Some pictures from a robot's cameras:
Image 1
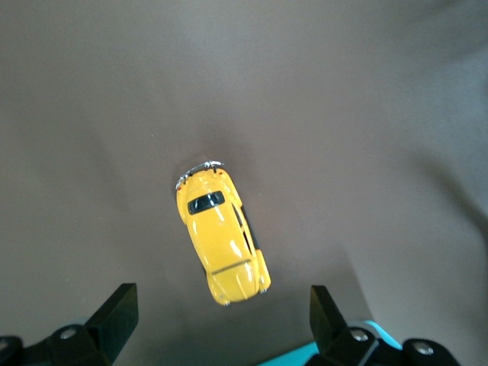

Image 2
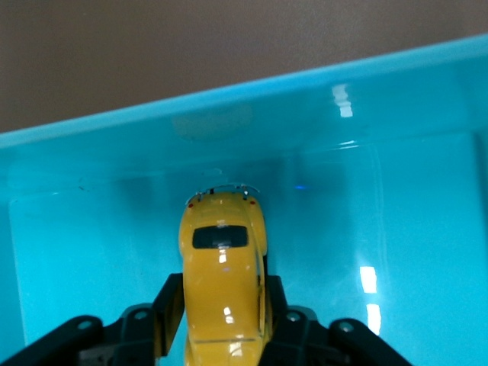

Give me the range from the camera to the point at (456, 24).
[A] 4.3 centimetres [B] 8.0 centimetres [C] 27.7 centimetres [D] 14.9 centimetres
D

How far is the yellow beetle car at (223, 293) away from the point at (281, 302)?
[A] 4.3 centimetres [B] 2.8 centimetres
B

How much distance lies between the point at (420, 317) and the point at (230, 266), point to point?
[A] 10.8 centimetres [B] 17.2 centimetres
A

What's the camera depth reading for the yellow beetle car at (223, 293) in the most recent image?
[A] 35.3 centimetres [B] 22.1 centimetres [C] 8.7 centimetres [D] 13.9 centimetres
D

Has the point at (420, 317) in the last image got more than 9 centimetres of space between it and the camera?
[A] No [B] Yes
B

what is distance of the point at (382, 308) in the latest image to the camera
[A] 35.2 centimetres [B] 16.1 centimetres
B

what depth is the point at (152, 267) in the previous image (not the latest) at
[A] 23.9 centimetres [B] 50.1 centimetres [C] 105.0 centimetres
A

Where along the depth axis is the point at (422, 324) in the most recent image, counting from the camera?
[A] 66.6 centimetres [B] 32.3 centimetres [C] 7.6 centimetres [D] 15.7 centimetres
D

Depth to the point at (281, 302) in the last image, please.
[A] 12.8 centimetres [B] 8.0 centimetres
A

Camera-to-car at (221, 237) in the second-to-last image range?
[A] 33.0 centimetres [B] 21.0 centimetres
B

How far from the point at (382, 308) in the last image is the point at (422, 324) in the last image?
2.2 centimetres

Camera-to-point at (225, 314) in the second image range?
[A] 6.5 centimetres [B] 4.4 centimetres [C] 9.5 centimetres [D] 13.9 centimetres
D

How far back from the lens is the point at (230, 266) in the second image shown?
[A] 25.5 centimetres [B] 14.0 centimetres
B

